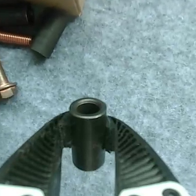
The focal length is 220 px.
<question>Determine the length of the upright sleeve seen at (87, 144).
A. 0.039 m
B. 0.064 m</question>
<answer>A</answer>
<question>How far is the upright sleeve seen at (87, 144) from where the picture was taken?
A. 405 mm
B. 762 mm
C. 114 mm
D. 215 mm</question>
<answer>C</answer>
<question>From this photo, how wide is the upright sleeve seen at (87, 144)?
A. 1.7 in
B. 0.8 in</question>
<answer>B</answer>
